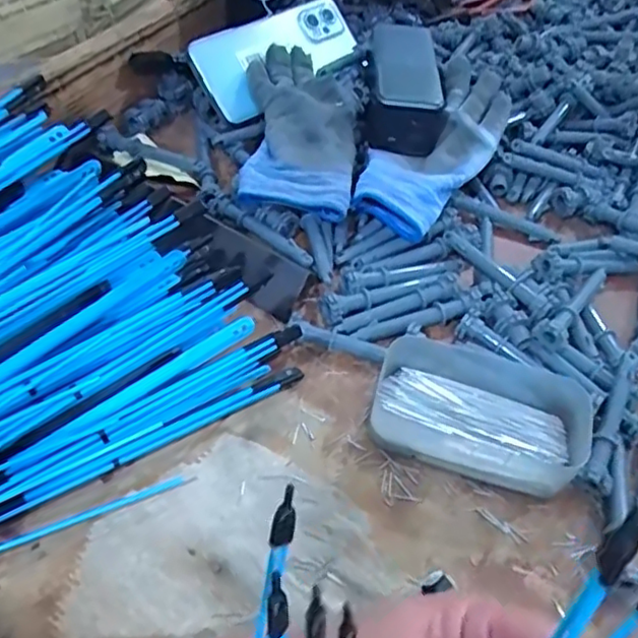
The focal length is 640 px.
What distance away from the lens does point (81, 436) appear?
0.32 m

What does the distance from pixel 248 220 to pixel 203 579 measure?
255 millimetres

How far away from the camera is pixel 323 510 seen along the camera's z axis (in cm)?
34.4

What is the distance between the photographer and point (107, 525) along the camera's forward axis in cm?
33.1

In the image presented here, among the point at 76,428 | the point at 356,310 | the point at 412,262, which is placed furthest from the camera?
the point at 412,262

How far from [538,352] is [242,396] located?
19.5 centimetres

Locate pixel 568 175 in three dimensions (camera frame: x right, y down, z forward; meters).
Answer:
(0.209, -0.121, 0.536)

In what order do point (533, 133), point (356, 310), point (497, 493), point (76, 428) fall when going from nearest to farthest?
point (76, 428) < point (497, 493) < point (356, 310) < point (533, 133)

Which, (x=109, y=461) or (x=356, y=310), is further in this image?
(x=356, y=310)

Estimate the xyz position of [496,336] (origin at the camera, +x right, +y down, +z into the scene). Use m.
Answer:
(0.116, 0.012, 0.418)

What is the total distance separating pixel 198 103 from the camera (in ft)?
1.88

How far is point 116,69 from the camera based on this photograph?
1.705 feet

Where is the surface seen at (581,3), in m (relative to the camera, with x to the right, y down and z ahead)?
(0.283, -0.340, 0.689)

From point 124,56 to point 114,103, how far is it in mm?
38

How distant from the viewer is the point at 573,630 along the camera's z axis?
167 millimetres

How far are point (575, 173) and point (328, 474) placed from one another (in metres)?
0.35

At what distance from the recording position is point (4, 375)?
11.94 inches

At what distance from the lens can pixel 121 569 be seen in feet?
1.04

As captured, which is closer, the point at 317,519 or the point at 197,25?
the point at 317,519

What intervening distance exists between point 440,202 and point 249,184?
0.14m

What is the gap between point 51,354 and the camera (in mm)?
312

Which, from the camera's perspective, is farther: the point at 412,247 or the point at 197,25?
the point at 197,25

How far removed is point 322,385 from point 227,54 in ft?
1.00
